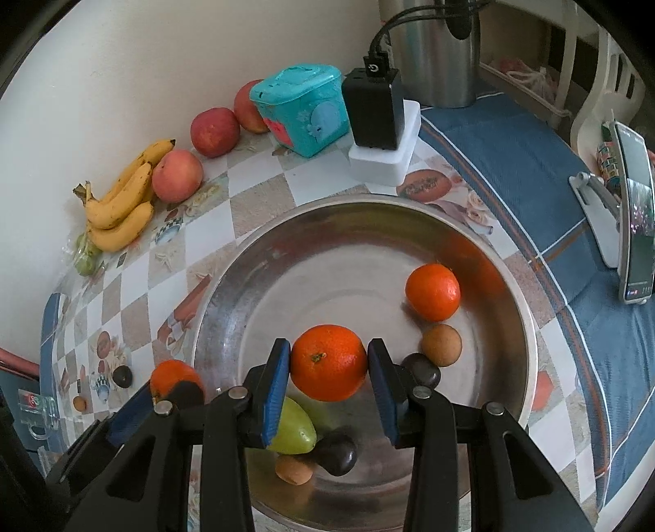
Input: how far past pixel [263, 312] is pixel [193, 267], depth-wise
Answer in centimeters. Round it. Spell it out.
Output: four centimetres
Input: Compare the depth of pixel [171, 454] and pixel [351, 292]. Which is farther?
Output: pixel [351, 292]
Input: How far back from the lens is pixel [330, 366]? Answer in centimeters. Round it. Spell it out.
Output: eleven centimetres
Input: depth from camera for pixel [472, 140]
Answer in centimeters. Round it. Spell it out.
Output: twenty-one centimetres
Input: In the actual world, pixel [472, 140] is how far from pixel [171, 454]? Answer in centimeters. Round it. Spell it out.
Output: thirty-three centimetres
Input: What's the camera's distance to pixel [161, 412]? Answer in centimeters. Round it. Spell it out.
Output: six centimetres
